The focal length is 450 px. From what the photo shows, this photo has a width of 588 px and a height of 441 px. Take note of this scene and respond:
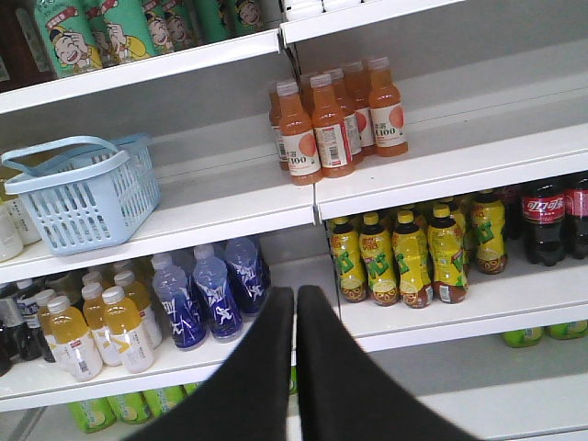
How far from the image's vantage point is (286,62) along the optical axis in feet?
3.450

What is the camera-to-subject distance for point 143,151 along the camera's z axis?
94.2 cm

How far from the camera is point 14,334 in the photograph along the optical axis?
3.509 ft

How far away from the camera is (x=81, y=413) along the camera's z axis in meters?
1.144

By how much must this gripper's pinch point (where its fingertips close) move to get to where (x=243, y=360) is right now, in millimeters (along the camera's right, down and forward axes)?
(-9, -3, -39)

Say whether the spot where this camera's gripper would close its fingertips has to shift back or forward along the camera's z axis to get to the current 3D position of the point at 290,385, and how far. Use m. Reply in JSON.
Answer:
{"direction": "back", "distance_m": 0.025}

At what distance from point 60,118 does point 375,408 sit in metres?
1.225

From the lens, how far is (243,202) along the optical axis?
2.934 feet

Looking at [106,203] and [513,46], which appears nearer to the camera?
[106,203]

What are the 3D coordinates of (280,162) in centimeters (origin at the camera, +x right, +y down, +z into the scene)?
(-2.8, -10.2, 102.8)

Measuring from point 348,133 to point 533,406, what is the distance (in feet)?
2.259

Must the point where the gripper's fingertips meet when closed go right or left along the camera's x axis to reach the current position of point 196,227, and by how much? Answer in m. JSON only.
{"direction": "left", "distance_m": 0.177}

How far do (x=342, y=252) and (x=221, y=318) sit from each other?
0.958ft

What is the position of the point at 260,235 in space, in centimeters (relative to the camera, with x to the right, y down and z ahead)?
(-8.8, 7.6, 121.8)

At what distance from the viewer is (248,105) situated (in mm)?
1086

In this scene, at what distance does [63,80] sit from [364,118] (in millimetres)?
564

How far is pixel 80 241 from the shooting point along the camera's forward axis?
816 mm

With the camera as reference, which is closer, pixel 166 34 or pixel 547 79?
pixel 166 34

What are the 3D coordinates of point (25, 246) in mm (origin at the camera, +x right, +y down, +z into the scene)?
(-546, 80, 935)

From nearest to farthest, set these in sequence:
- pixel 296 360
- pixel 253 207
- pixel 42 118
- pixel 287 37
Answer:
pixel 296 360 → pixel 287 37 → pixel 253 207 → pixel 42 118

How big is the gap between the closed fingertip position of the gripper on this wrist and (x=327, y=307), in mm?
22

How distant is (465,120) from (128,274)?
32.69 inches

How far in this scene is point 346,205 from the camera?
0.796 m

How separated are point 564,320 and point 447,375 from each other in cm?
33.1

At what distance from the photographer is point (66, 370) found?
39.91 inches

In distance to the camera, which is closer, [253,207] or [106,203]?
[106,203]

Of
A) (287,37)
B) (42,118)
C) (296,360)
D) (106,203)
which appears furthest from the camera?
(42,118)
